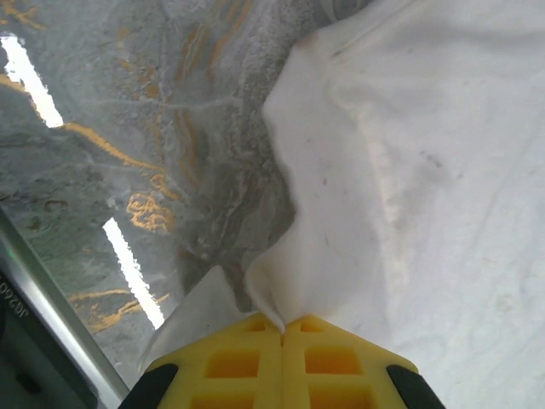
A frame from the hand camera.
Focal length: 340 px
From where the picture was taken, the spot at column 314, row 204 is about 17.1 centimeters away.
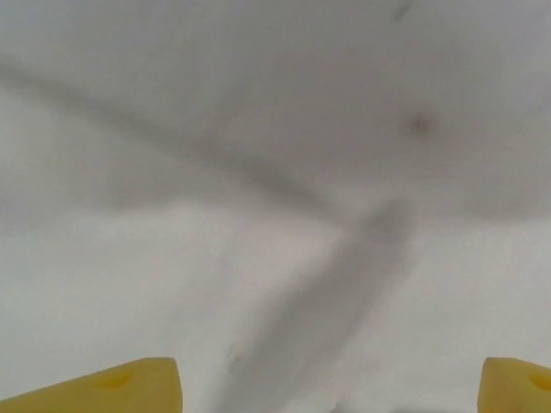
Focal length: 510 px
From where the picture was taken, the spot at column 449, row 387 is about 13.7 centimeters away.
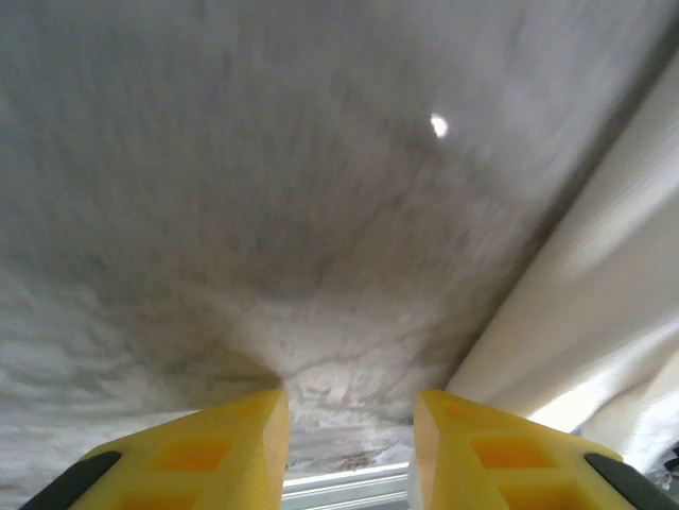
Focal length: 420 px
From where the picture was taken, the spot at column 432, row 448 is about 7.5 centimeters away.
